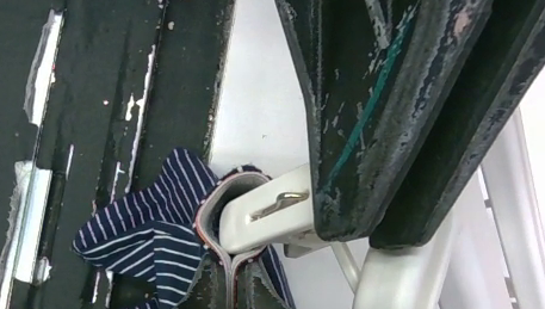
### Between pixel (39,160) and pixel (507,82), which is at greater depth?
Pixel (39,160)

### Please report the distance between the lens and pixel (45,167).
About 31.0 cm

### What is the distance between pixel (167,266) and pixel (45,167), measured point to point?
About 9.8 cm

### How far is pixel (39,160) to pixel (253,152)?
About 13.4 cm

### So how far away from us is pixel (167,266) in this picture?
About 30.0 cm

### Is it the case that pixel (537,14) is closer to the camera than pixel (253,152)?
Yep

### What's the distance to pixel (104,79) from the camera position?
About 32.5 cm

